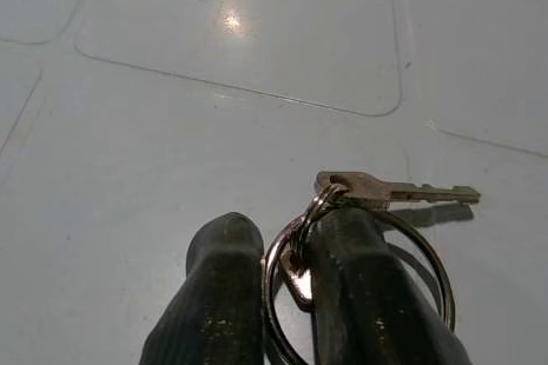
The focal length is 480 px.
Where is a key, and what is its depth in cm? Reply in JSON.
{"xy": [375, 193], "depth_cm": 11.8}
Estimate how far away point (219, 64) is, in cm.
14.4
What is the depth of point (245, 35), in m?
0.151
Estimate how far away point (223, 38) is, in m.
0.150
